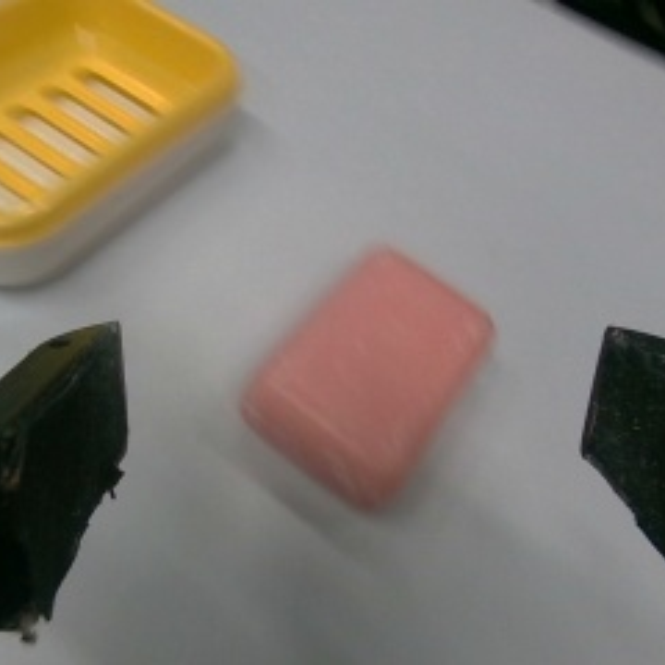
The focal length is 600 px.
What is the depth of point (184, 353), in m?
0.202
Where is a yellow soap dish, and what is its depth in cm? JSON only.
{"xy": [29, 112], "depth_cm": 23.4}
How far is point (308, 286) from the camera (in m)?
0.228
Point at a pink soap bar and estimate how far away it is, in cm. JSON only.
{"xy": [356, 389], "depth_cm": 17.3}
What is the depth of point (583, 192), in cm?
29.2
